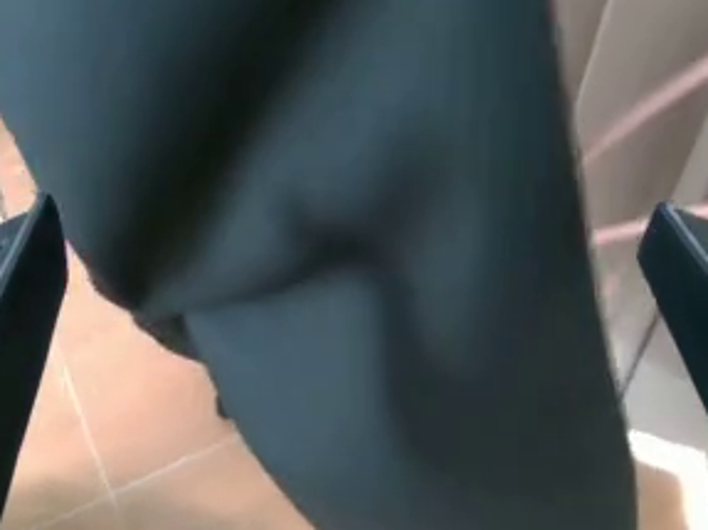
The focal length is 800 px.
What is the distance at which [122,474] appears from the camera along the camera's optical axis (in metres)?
1.163

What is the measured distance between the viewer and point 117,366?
128.3cm

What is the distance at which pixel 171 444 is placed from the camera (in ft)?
3.932

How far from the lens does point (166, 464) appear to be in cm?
117.7

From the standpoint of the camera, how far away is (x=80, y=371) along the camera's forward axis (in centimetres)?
127.2

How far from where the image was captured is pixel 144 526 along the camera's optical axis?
1.113 meters

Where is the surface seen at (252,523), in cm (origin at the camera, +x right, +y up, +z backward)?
(-14.7, -37.4, -113.0)

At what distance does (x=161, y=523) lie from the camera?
111.8 centimetres

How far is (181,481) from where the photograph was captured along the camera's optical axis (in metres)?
1.161

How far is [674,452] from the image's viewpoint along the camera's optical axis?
48.08 inches
